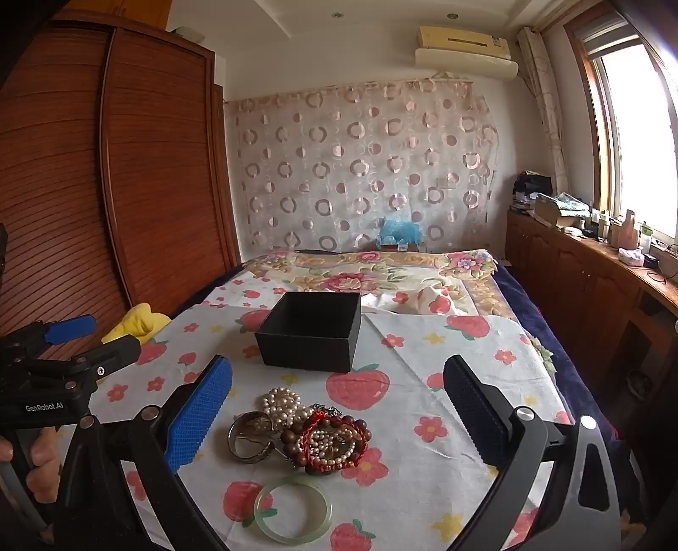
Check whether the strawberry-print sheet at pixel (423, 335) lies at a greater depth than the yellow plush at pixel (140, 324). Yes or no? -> No
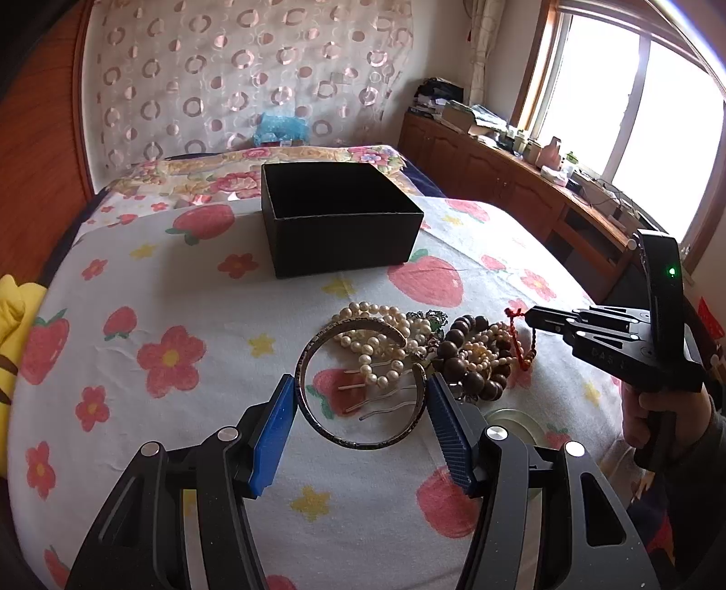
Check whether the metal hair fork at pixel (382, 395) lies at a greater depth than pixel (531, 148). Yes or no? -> No
